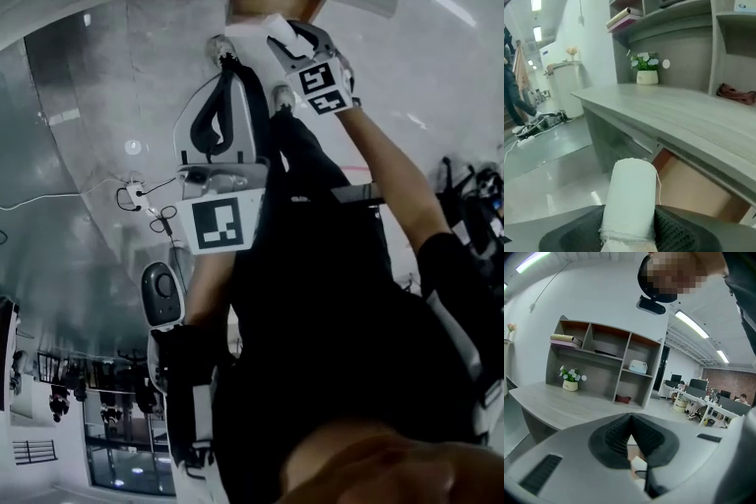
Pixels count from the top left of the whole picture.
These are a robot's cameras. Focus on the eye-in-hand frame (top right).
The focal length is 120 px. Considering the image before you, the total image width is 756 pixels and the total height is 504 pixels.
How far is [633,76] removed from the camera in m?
1.044

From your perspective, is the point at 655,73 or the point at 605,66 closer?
the point at 655,73

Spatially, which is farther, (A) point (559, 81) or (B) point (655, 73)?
(A) point (559, 81)

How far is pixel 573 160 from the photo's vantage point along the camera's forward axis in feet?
3.518

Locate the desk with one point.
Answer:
[727,136]

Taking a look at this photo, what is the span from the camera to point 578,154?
3.613 ft

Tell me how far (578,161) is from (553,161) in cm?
23.2

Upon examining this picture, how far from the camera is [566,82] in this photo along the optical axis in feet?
5.998

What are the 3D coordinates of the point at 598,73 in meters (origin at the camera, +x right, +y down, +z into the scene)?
(-0.467, -0.787, 1.689)

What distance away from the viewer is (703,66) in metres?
0.550

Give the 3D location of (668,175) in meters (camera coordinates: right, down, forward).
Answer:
(0.092, 0.118, 0.257)

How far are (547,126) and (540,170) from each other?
1011 millimetres

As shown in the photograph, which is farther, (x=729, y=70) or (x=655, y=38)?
(x=655, y=38)

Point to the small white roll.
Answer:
(630, 187)

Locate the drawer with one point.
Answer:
(696, 189)

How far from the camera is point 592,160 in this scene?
3.701ft

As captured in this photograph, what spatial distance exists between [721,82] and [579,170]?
1.260 m

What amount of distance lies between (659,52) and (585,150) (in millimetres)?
1065

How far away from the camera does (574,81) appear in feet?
6.203

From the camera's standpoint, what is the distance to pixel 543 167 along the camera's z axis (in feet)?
3.024
